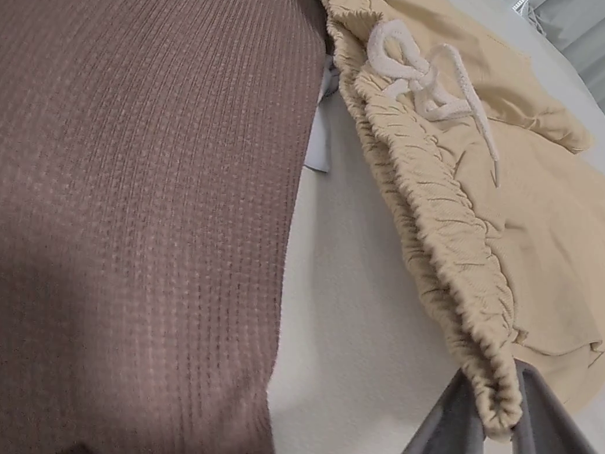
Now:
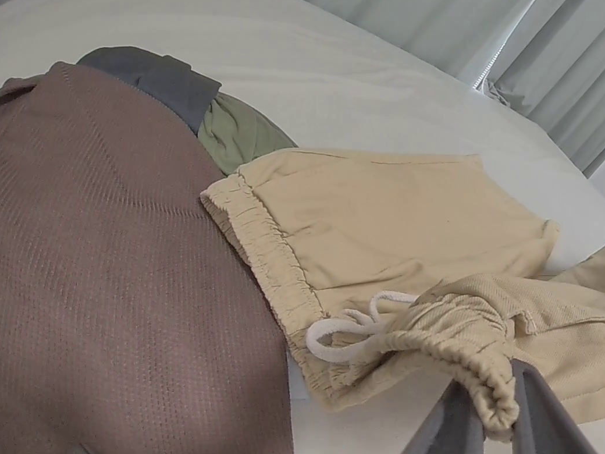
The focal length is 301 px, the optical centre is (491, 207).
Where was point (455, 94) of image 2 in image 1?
[498, 5]
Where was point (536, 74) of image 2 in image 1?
[579, 9]
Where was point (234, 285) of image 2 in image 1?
[277, 16]
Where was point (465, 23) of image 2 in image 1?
out of view
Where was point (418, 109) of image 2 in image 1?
out of view
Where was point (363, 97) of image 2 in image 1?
out of view
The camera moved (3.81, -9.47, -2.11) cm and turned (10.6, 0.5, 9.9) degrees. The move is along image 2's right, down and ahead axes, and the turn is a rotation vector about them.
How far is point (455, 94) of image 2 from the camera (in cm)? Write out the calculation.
Same point in image 1: (498, 5)
Lens distortion: too large to triangulate
Depth: about 101.1 cm
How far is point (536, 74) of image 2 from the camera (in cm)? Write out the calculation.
Same point in image 1: (579, 9)
Lens distortion: too large to triangulate
Depth: about 151.4 cm
